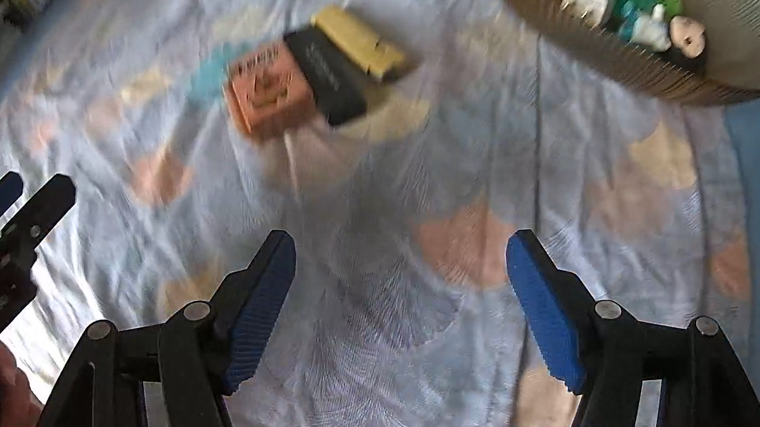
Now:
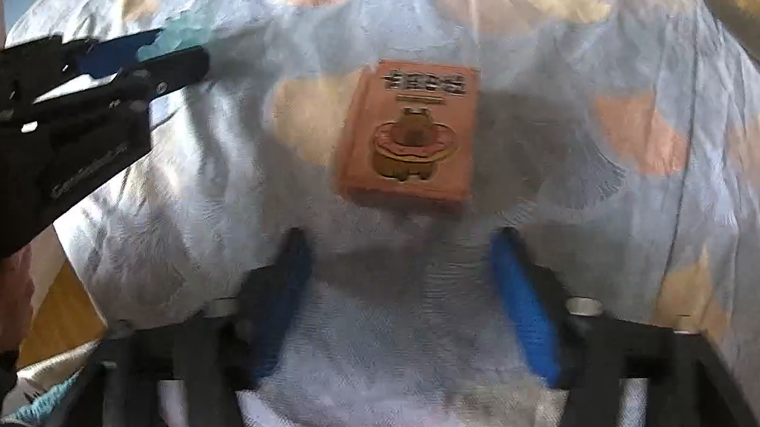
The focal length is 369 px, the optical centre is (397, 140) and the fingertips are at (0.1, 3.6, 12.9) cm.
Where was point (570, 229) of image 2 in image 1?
[411, 367]
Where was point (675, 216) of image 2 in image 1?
[523, 318]
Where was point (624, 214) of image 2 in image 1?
[466, 335]
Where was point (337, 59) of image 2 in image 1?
[193, 257]
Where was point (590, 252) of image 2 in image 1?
[435, 381]
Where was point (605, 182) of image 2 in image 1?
[440, 312]
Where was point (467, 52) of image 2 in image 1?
[291, 221]
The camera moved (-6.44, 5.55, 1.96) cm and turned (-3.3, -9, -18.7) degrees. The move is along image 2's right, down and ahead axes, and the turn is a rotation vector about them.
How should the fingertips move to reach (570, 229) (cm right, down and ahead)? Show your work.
Match in image 1: (411, 367)
Lens distortion: too large to triangulate
Depth by eye ≈ 12.0 cm
Right of the camera ≈ 6.2 cm
Down from the camera ≈ 3.2 cm
From the fingertips = (right, down, depth) − fingertips = (6.2, 3.2, 12.0) − (0.1, 3.6, 12.9) = (6.1, -0.4, -0.9) cm
Would the fingertips close on that exact spot? no
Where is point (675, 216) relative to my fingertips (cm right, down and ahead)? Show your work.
Match in image 1: (523, 318)
Lens distortion: too large to triangulate
Depth by eye ≈ 11.8 cm
Right of the camera ≈ 11.5 cm
Down from the camera ≈ 3.1 cm
From the fingertips = (right, down, depth) − fingertips = (11.5, 3.1, 11.8) − (0.1, 3.6, 12.9) = (11.4, -0.5, -1.1) cm
Would the fingertips close on that exact spot? no
